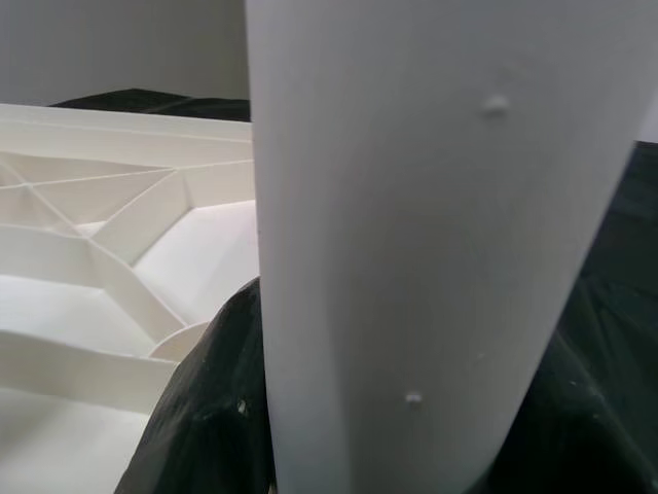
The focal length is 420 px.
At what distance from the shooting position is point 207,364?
0.061m

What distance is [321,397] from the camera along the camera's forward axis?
0.056 m

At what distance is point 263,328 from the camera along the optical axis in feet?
0.202

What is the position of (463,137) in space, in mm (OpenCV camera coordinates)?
(15, -12, 46)

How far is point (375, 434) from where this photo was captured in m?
0.056

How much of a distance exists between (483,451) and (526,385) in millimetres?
11

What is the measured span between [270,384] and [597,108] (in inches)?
2.12

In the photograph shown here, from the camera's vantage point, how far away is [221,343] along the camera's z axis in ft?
0.207

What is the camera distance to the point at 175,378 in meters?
0.064

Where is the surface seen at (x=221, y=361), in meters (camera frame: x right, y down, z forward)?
(-0.015, 0.017, 0.060)

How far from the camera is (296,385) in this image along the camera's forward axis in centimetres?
5.8

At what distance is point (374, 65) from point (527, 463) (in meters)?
0.056

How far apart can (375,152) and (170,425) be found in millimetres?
45

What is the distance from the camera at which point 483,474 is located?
60mm

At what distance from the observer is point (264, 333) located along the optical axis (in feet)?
0.200

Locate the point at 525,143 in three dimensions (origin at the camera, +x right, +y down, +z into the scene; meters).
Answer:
(0.022, -0.011, 0.046)
